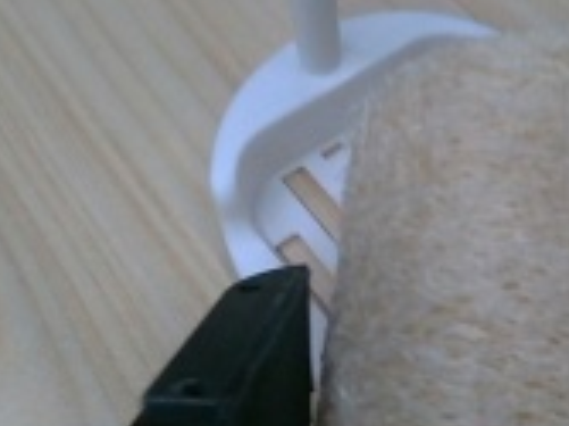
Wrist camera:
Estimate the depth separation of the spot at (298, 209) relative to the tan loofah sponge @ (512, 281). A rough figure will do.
7 cm
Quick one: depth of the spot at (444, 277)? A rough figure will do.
7 cm
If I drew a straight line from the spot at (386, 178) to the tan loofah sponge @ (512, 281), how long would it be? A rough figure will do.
2 cm
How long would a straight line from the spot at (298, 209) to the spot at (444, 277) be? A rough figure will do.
7 cm
